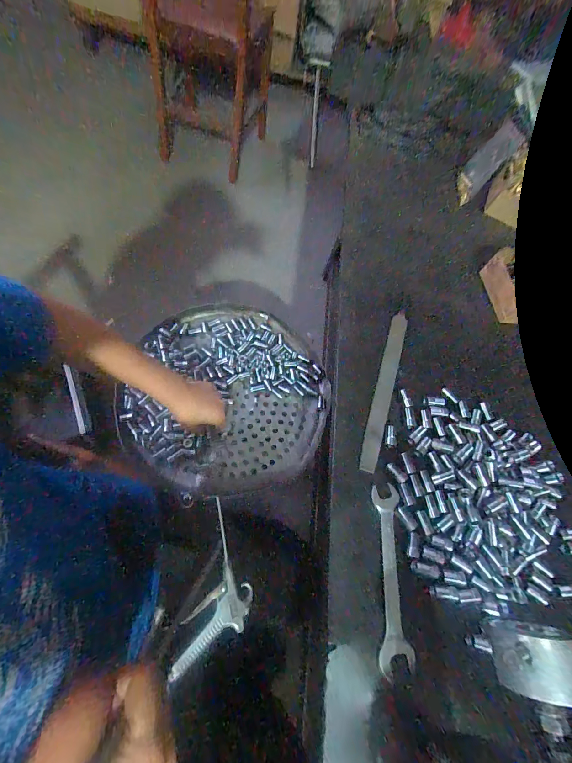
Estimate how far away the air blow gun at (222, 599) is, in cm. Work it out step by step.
Edge pixels: (220, 501), (168, 685)
Physical size parallel to the image plane ~ 26.0 cm
Size in the image = sqrt((220 - 168)**2 + (685 - 501)**2) = 191 px
Focal length ~ 320 px
Distance = focal length * physical size / size in the image = 320 * 26.0 / 191 = 43.6 cm
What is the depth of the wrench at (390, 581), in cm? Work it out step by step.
Edge pixels: (379, 492), (387, 677)
Physical size parallel to the image plane ~ 20.2 cm
Size in the image = sqrt((387 - 379)**2 + (677 - 492)**2) = 185 px
Distance = focal length * physical size / size in the image = 320 * 20.2 / 185 = 34.9 cm
